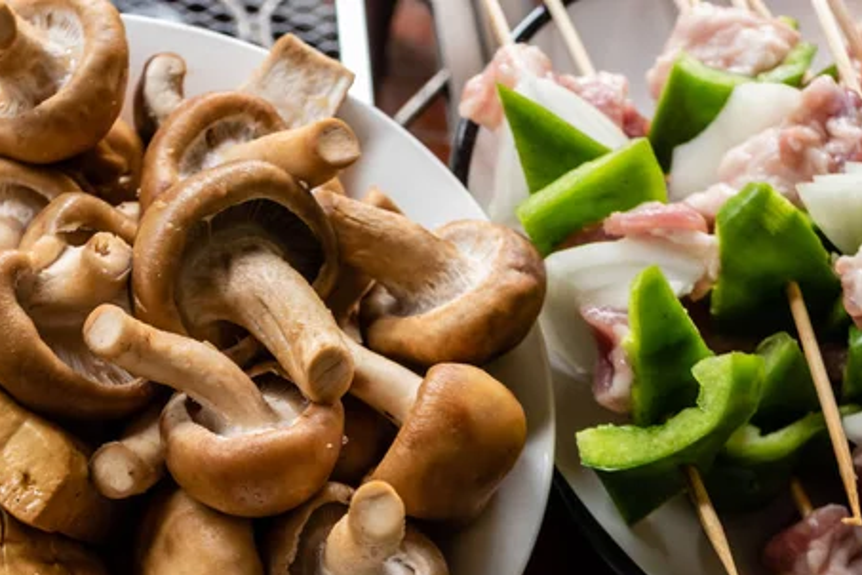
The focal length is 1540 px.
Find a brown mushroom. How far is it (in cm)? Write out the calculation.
Pixel: (225, 419)
Edge pixels: (90, 317), (316, 490)
Apparent size = sqrt((316 - 90)^2 + (490 - 317)^2) = 285 px
Real size ≈ 6.6 cm
Distance from the camera = focal length * real size / apparent size = 1540 * 6.6 / 285 = 35.7 cm
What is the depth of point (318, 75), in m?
0.441
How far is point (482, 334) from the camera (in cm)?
38.9
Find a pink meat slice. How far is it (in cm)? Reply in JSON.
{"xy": [803, 147], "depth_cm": 44.9}
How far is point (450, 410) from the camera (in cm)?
35.9
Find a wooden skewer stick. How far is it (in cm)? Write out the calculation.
Pixel: (826, 400)
Edge pixels: (792, 282), (861, 524)
Apparent size = sqrt((861 - 792)^2 + (524 - 282)^2) = 252 px
Real size ≈ 6.8 cm
Distance from the camera = focal length * real size / apparent size = 1540 * 6.8 / 252 = 41.6 cm
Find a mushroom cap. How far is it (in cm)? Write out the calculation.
Pixel: (212, 216)
Edge pixels: (134, 277), (314, 200)
Apparent size = sqrt((314 - 134)^2 + (277 - 200)^2) = 196 px
Real size ≈ 4.7 cm
Distance from the camera = focal length * real size / apparent size = 1540 * 4.7 / 196 = 36.9 cm
